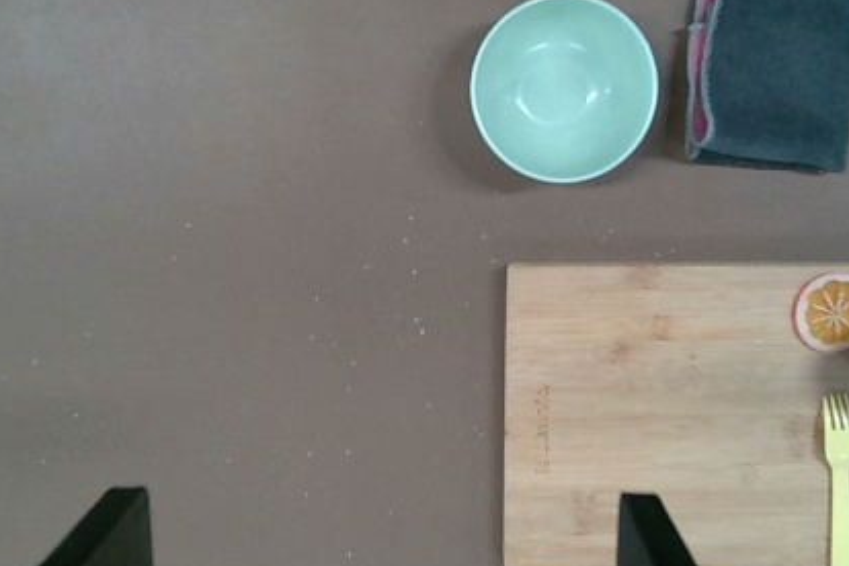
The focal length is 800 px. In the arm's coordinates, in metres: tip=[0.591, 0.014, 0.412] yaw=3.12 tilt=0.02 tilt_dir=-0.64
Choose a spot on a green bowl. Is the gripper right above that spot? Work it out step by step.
Green bowl: at (564, 76)
Where the gripper would land: (433, 245)
Offset right in the image ≈ 0.093 m
Offset up in the image ≈ 0.118 m
Image right, in the arm's axes = (cos(yaw), sin(yaw)) = (cos(3.12), sin(3.12)) = (-1.000, 0.022)
Image up, in the arm's axes = (-sin(yaw), cos(yaw)) = (-0.022, -1.000)
Move = offset right × image right + offset up × image up = 0.093 × (-1.000, 0.022) + 0.118 × (-0.022, -1.000) = (-0.096, -0.116) m
New position = tip + move = (0.591, 0.014) + (-0.096, -0.116) = (0.495, -0.102) m
Length of the move = √((-0.096)² + (-0.116)²) = 0.151 m
Lined up (within 0.02 m)? 0.151 ≥ 0.02, so no
